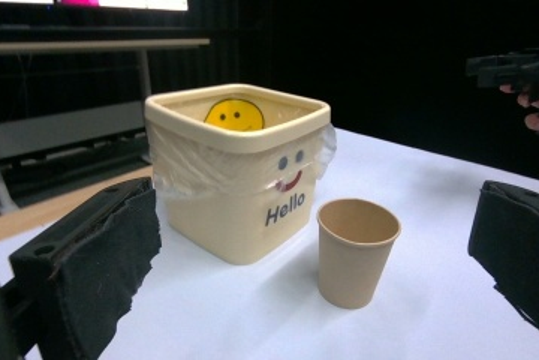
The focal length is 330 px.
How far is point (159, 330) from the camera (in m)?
0.27
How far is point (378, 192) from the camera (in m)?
0.51
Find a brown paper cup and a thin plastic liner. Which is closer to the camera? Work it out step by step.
Brown paper cup: at (357, 249), depth ≈ 25.8 cm
Thin plastic liner: at (183, 168), depth ≈ 32.2 cm
Depths: 25.8 < 32.2
Closer: brown paper cup
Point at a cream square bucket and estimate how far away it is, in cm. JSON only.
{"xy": [238, 168], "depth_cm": 28.4}
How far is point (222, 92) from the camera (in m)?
0.43
